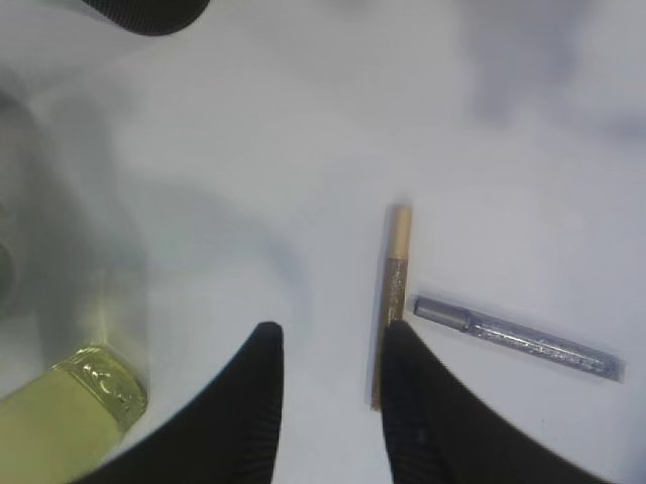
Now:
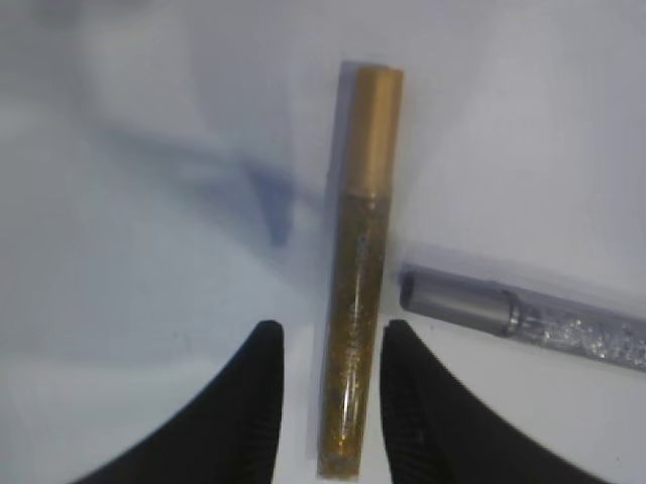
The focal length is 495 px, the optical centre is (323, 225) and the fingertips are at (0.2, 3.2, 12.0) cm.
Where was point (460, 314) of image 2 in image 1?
[441, 318]
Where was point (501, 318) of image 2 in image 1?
[461, 322]
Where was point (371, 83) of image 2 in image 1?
[398, 212]
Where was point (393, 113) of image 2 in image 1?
[408, 224]
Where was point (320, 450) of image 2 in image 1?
[372, 392]
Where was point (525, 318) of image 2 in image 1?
[474, 323]
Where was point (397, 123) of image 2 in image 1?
[410, 228]
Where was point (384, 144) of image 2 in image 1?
[404, 236]
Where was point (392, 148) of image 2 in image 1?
[408, 238]
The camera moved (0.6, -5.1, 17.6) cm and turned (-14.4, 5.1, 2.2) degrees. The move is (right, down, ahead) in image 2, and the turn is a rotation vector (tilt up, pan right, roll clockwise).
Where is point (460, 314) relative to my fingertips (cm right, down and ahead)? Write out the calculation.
Same point in image 1: (441, 318)
Lens distortion: small
Corrected for the turn = (441, 318) rotated by (14.4, -5.1, -2.2) degrees = (395, 188)
Parallax in y = 188 − 314 = -126 px
Pixels from centre = 188 − 225 = -37 px
Depth = (focal length × move down − pixels from centre × move ahead) / parallax = (495 × (-5.1) − (-37) × 17.6) / (-126) = (-2524.5 − (-651.2)) / (-126) = -1873.3 / (-126) = 14.9 cm
Right of the camera = (x − centre x) × depth / focal length = (460 − 323) × 14.9 / 495 = 4.1 cm
Down from the camera = (y − centre y) × depth / focal length = (314 − 225) × 14.9 / 495 = 2.7 cm
Offset = (right, down, depth) − fingertips = (4.1, 2.7, 14.9) − (0.2, 3.2, 12.0) = (3.9, -0.5, 2.9) cm
Is that point where the fingertips would close? no
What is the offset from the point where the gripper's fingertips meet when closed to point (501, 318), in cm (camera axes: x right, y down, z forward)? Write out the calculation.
Same point in image 1: (461, 322)
Lens distortion: small
Corrected for the turn = (461, 322) rotated by (14.4, -5.1, -2.2) degrees = (414, 191)
Parallax in y = 191 − 318 = -127 px
Pixels from centre = 191 − 225 = -34 px
Depth = (focal length × move down − pixels from centre × move ahead) / parallax = (495 × (-5.1) − (-34) × 17.6) / (-127) = (-2524.5 − (-598.4)) / (-127) = -1926.1 / (-127) = 15.2 cm
Right of the camera = (x − centre x) × depth / focal length = (501 − 323) × 15.2 / 495 = 5.5 cm
Down from the camera = (y − centre y) × depth / focal length = (318 − 225) × 15.2 / 495 = 2.9 cm
Offset = (right, down, depth) − fingertips = (5.5, 2.9, 15.2) − (0.2, 3.2, 12.0) = (5.3, -0.3, 3.2) cm
Is that point where the fingertips would close? no
